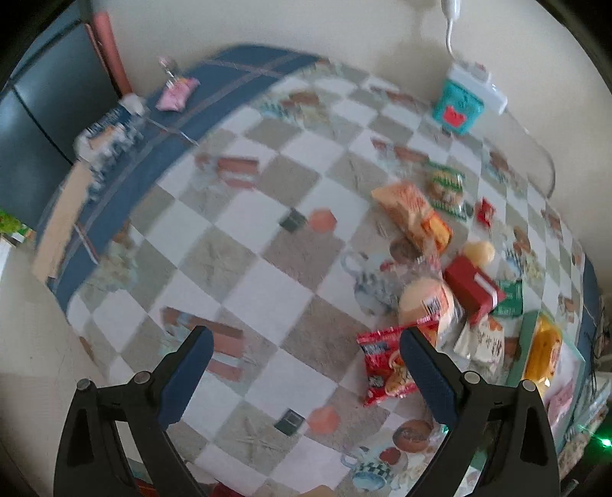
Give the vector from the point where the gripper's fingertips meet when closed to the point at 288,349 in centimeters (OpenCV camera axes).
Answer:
(-1.5, 4.5, 7.6)

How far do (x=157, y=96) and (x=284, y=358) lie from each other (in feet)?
1.791

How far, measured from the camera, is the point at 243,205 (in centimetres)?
25.0

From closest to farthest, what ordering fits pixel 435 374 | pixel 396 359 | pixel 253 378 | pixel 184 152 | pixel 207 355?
1. pixel 435 374
2. pixel 207 355
3. pixel 396 359
4. pixel 253 378
5. pixel 184 152

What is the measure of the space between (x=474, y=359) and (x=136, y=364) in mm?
365

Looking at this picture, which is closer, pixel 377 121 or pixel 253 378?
pixel 253 378

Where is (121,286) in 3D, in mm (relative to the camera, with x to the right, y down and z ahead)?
(-214, 27, 212)

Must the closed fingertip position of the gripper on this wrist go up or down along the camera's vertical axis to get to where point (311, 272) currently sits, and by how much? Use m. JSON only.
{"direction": "up", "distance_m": 0.025}

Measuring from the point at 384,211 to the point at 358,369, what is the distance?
0.174m

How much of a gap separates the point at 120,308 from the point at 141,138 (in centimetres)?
27.6

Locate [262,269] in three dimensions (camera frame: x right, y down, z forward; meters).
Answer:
(-0.042, 0.006, 0.229)

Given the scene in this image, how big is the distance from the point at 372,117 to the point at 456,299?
0.295 m

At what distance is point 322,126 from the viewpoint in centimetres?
29.7

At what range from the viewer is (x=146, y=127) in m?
0.294

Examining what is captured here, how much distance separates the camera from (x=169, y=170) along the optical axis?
0.263 m

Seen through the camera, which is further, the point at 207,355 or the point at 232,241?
the point at 232,241

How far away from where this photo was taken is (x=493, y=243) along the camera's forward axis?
0.254m

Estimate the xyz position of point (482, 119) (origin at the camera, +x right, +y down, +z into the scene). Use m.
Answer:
(0.360, -0.290, 0.305)

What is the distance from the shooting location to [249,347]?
20.4cm

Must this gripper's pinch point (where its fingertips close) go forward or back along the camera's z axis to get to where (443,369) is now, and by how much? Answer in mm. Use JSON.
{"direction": "back", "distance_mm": 59}

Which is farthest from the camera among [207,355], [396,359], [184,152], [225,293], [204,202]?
[184,152]

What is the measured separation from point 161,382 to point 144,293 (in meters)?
0.196

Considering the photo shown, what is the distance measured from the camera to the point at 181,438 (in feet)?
0.538

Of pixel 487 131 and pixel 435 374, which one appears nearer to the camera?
pixel 435 374

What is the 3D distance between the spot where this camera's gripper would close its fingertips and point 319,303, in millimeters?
92

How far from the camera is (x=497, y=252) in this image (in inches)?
9.86

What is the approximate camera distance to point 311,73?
13.79 inches
